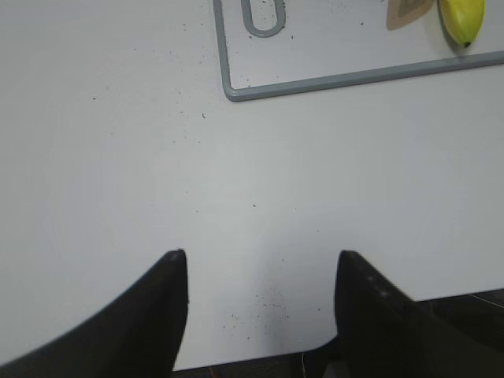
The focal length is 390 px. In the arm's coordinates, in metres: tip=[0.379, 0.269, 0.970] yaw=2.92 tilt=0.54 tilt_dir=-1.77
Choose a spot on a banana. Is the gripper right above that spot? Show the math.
Banana: at (462, 15)
Where the gripper would land: (260, 258)
Error right in the picture ~ 0.169 m
Error up in the picture ~ 0.204 m
Picture right, in the arm's axes = (cos(yaw), sin(yaw)) = (cos(2.92), sin(2.92)) = (-0.976, 0.220)
Picture up, in the arm's axes = (-sin(yaw), cos(yaw)) = (-0.220, -0.976)
Move = error right * picture right + error up * picture up = 0.169 * (-0.976, 0.220) + 0.204 * (-0.220, -0.976) = (-0.210, -0.162) m
Target = tip + move = (0.379, 0.269) + (-0.210, -0.162) = (0.169, 0.107) m
Distance to move = sqrt((-0.210)**2 + (-0.162)**2) = 0.265 m
Lined up (within 0.02 m)? 0.265 >= 0.02, so no
